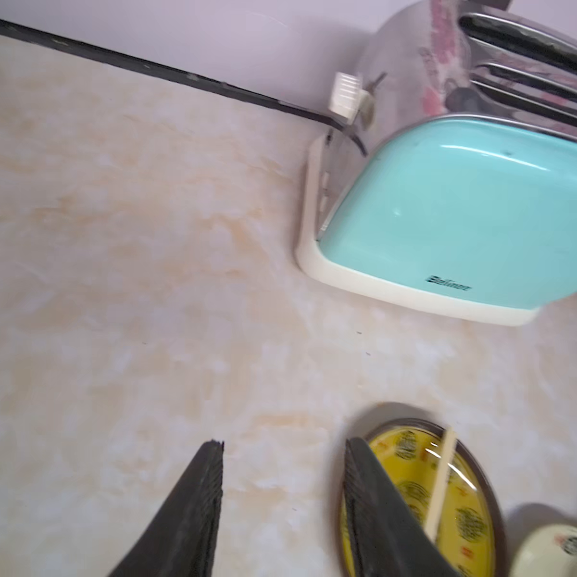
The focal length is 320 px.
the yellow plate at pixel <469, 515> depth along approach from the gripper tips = 3.8 in
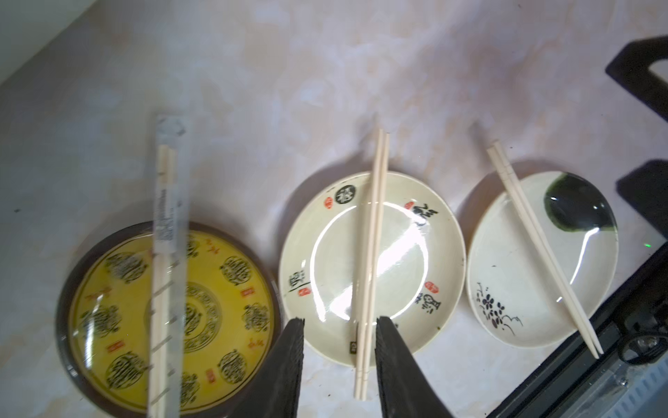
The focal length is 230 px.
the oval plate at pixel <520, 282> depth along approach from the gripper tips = 4.0 in
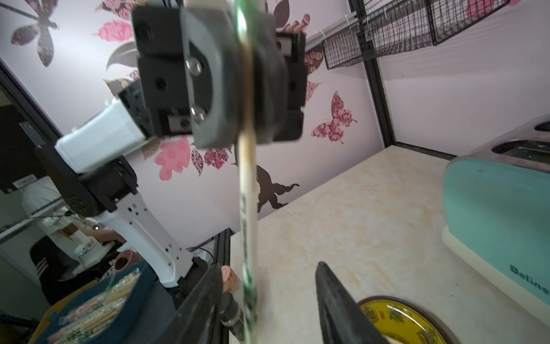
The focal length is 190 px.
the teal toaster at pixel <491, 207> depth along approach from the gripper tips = 5.6 in
